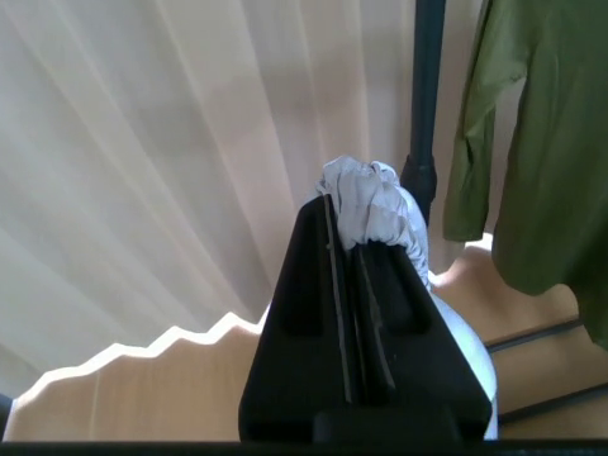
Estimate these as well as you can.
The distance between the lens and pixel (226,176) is 72.9 centimetres.
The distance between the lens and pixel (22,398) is 117.1 centimetres.
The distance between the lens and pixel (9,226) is 70.6 centimetres.
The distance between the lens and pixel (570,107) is 43.6 centimetres.
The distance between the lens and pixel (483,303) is 109.5 centimetres.
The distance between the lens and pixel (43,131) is 59.0 centimetres.
